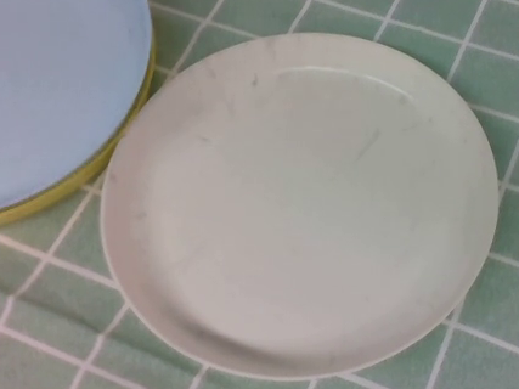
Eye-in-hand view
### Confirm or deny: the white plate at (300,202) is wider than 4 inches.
Yes

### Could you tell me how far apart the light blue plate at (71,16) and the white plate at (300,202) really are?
7.2 inches

